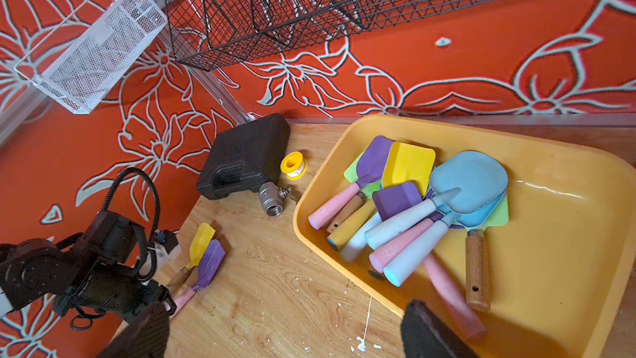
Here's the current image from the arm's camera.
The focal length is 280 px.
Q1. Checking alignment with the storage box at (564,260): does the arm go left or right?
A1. right

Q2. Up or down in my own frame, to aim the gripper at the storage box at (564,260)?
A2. down

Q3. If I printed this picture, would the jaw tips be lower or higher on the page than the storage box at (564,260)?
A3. lower

